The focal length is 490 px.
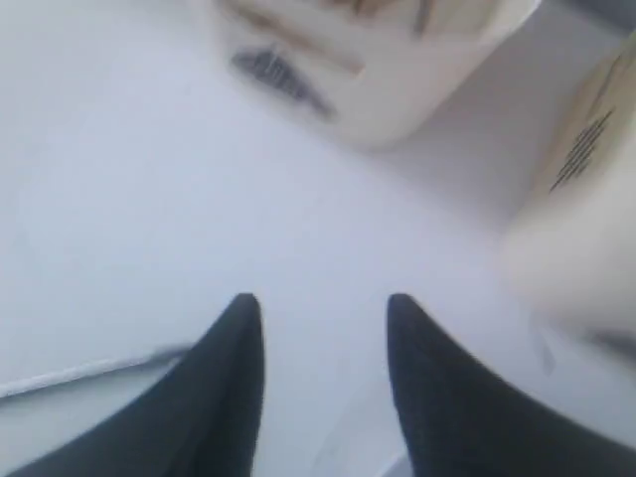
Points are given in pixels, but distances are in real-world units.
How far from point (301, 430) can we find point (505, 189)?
21.0 centimetres

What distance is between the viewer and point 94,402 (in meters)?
0.269

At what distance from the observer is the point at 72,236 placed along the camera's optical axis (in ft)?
0.975

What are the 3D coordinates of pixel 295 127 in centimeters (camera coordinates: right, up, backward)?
(-1.5, 6.2, -33.8)

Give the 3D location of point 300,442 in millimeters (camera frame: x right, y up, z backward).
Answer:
(-9, -128, -280)

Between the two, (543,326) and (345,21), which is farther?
(543,326)

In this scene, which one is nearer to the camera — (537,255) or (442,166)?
(537,255)

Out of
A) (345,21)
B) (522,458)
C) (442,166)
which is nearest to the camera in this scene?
(522,458)

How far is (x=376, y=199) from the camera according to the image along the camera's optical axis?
332 mm

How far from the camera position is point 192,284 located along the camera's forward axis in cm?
29.8

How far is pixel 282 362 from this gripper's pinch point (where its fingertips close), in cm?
18.1

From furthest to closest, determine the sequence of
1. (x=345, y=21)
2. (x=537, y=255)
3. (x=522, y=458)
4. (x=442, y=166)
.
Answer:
(x=442, y=166)
(x=537, y=255)
(x=345, y=21)
(x=522, y=458)

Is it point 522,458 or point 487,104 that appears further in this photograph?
point 487,104

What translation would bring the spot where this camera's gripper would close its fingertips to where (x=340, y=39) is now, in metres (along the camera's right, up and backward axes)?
(0.010, 0.103, -0.077)

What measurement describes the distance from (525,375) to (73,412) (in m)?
0.264

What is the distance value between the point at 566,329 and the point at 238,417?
0.899 ft

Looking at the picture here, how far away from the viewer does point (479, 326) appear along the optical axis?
313mm

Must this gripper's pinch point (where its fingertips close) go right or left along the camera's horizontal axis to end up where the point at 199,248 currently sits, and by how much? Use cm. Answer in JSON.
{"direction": "left", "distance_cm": 7.3}

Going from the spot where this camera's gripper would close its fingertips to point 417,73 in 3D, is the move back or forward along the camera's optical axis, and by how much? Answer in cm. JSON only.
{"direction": "forward", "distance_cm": 8.3}

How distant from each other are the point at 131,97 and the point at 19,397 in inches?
7.61

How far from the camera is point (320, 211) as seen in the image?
32.5 cm

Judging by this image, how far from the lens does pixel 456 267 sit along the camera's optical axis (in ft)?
1.060

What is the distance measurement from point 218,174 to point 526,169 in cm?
21.6

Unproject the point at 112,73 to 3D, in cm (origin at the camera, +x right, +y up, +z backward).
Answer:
(-14.0, 9.9, -33.9)

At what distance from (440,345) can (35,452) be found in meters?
0.259

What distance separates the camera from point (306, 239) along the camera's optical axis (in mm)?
317

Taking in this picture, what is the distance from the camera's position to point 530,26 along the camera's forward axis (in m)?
0.396
